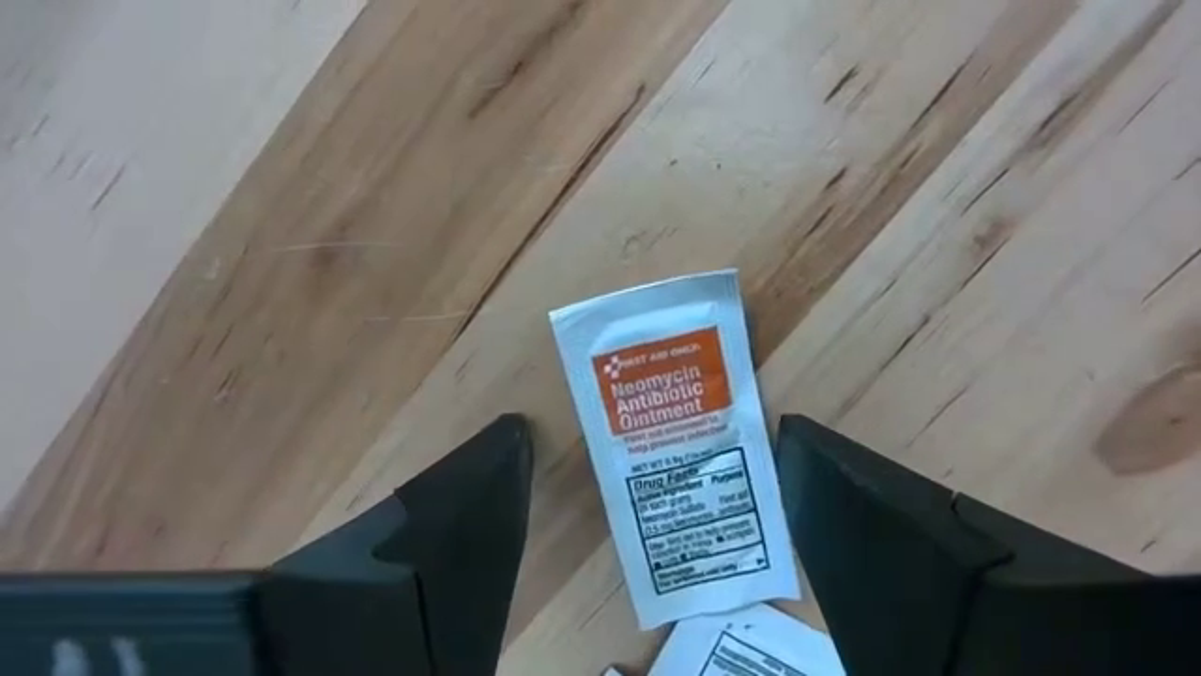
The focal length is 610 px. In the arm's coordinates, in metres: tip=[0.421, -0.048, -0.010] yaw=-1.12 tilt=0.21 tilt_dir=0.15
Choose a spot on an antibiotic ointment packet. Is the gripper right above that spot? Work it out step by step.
Antibiotic ointment packet: pixel (678, 445)
Spot straight below the gripper: (661, 449)
Offset right in the picture ~ 0.000 m
Offset up in the picture ~ 0.007 m
Picture right, in the arm's axes = (cos(yaw), sin(yaw)) = (cos(-1.12), sin(-1.12)) = (0.436, -0.900)
Picture up, in the arm's axes = (-sin(yaw), cos(yaw)) = (0.900, 0.436)
Move = offset right * picture right + offset up * picture up = 0.000 * (0.436, -0.900) + 0.007 * (0.900, 0.436) = (0.006, 0.003) m
Target = tip + move = (0.421, -0.048) + (0.006, 0.003) = (0.427, -0.045) m
Length of the move = sqrt(0.006**2 + 0.003**2) = 0.007 m
Lined up (within 0.02 m)? 0.007 < 0.02, so yes
